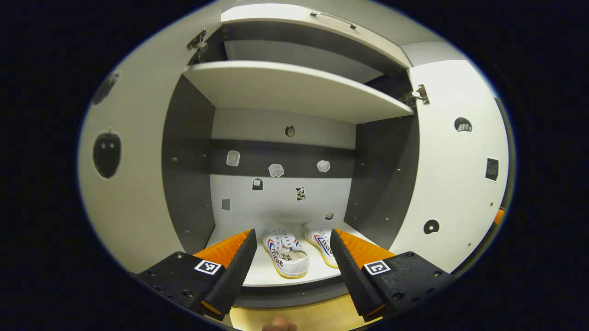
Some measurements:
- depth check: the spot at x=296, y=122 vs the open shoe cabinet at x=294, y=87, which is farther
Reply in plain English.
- Depth comparison of the spot at x=296, y=122 and the open shoe cabinet at x=294, y=87: the farther is the spot at x=296, y=122.
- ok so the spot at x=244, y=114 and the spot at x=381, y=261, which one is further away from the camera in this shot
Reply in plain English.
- Between the spot at x=244, y=114 and the spot at x=381, y=261, the object deeper in the scene is the spot at x=244, y=114.
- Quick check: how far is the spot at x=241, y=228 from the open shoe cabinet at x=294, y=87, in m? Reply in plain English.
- Taking depth into account, the spot at x=241, y=228 and the open shoe cabinet at x=294, y=87 are 0.49 meters apart.
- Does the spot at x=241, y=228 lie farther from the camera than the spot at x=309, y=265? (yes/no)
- Yes
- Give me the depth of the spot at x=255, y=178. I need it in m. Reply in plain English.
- The camera is separated from the spot at x=255, y=178 by 0.43 meters.
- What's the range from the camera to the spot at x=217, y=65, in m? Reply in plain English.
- The range from the camera to the spot at x=217, y=65 is 0.15 meters.
